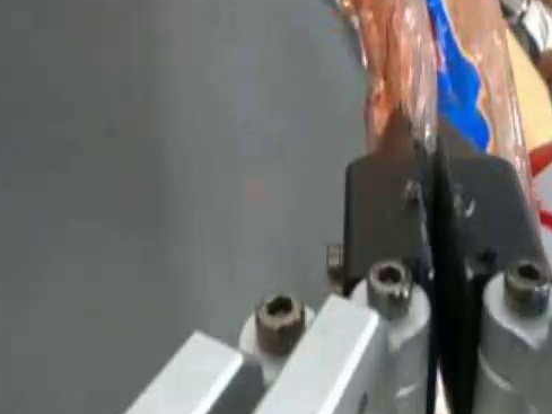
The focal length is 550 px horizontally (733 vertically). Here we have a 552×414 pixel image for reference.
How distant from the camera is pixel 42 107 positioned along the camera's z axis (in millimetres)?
201

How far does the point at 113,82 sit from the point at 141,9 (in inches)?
1.46

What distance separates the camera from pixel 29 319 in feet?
0.58

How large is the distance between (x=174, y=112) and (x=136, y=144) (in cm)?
2.6

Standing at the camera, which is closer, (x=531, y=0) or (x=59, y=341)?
(x=59, y=341)

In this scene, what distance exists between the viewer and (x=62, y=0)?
22.1 centimetres

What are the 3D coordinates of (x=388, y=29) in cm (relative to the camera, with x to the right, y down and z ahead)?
(2.8, -3.2, 12.8)

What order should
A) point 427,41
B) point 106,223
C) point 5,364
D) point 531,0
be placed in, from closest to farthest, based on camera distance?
point 427,41 → point 5,364 → point 106,223 → point 531,0

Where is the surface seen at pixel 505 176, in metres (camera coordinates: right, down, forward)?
(0.049, -0.005, 0.111)

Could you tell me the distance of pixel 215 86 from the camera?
268mm

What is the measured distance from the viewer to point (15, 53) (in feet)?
0.66

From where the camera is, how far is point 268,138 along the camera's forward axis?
28.3cm

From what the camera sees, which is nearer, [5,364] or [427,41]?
[427,41]

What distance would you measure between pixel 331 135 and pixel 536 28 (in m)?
1.84

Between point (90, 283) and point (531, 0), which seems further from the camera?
point (531, 0)

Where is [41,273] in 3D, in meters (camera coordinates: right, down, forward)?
(-0.070, 0.015, 0.183)

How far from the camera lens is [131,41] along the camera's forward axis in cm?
23.9

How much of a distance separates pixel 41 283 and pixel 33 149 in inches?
1.37

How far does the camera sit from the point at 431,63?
12.9 centimetres

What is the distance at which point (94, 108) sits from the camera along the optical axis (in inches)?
8.49

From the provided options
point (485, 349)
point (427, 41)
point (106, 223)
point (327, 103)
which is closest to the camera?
point (485, 349)

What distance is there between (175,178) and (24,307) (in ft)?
0.23
